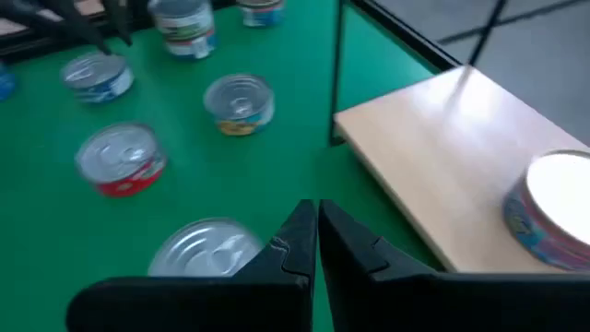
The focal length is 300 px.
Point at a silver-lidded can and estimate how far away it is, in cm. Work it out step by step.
Location: (238, 95)
Opposite edges: (205, 107), (273, 102)
Size in pixels = sqrt((273 - 205)**2 + (107 - 102)**2) = 68 px
Physical size ~ 8.3 cm
Distance from the camera = focal length * physical size / size in pixels = 300 * 8.3 / 68 = 36.6 cm
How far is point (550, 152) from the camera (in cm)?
22.7
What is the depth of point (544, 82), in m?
1.657
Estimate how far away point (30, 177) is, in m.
0.354
